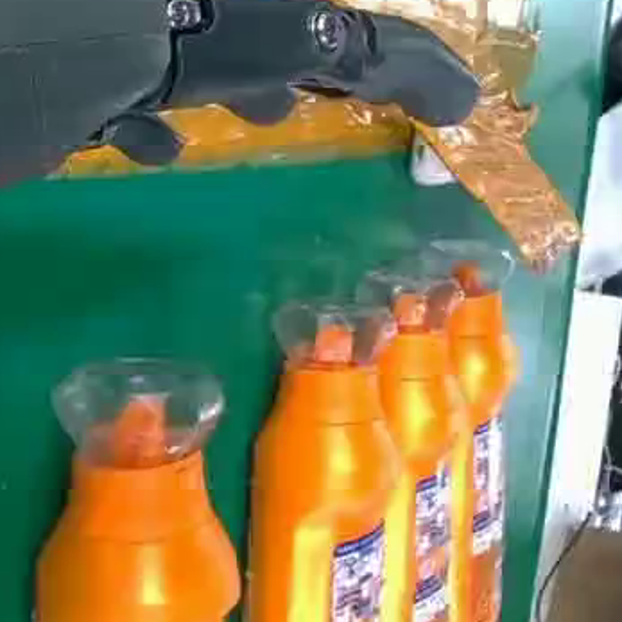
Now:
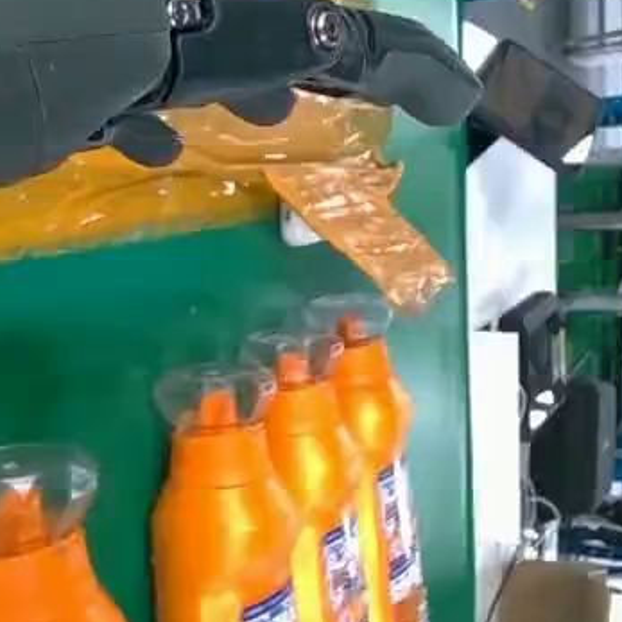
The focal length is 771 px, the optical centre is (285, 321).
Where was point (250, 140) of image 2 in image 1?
hidden
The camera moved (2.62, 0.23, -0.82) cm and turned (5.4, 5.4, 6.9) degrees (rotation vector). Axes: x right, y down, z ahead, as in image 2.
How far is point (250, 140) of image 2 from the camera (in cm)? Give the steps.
Same point in image 1: hidden, so can't triangulate
Depth by eye ≈ 47.4 cm
